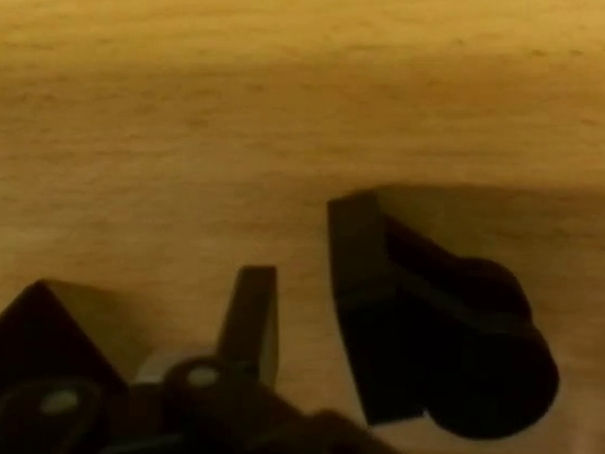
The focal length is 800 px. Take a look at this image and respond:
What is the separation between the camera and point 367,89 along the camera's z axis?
15.1 cm

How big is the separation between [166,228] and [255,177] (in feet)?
0.087

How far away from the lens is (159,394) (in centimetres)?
11.5

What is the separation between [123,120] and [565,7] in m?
0.091

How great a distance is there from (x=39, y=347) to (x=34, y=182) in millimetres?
39

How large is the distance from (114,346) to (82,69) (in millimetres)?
74

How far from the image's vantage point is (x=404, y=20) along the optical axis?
0.142 metres

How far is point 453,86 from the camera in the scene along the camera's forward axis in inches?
5.76

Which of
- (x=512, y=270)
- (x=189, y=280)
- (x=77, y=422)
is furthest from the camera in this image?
(x=189, y=280)

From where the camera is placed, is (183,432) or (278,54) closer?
(183,432)

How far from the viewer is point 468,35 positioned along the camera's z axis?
14.1cm

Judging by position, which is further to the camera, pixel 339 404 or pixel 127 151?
pixel 339 404

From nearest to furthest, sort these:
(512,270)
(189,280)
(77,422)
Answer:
(77,422) < (512,270) < (189,280)

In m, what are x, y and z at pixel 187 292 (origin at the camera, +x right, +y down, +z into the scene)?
(-0.027, 0.015, 0.190)

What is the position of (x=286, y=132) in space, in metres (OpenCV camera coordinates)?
(-0.003, -0.019, 0.160)

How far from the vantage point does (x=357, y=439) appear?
0.095 m

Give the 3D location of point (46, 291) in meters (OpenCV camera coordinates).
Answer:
(-0.062, 0.015, 0.199)

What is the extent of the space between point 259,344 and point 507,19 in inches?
2.75

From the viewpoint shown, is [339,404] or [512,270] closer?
[512,270]

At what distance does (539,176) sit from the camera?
151mm

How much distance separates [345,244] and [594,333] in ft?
0.195

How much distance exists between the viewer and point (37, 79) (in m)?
0.170

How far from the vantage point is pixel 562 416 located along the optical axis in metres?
0.180
